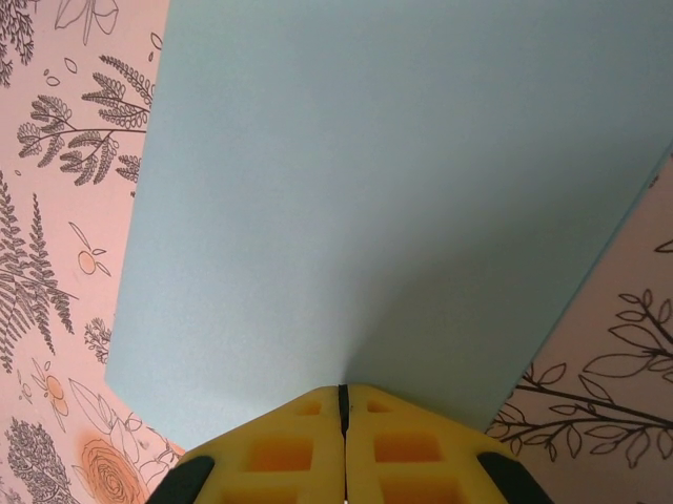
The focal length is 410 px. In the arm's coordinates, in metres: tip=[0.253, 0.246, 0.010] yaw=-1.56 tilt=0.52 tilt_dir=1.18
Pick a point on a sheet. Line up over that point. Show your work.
Sheet: at (389, 200)
Going straight down, the gripper lands at: (344, 407)
Error right in the image ≈ 0.011 m
Error up in the image ≈ 0.048 m
Image right, in the arm's axes = (cos(yaw), sin(yaw)) = (cos(-1.56), sin(-1.56)) = (0.011, -1.000)
Image up, in the arm's axes = (-sin(yaw), cos(yaw)) = (1.000, 0.011)
Move = error right × image right + error up × image up = 0.011 × (0.011, -1.000) + 0.048 × (1.000, 0.011) = (0.048, -0.010) m
Goal = tip + move = (0.253, 0.246) + (0.048, -0.010) = (0.301, 0.236) m
Distance to move = √(0.048² + (-0.010)²) = 0.049 m
Lined up before moving (within 0.02 m)? 0.049 ≥ 0.02, so no
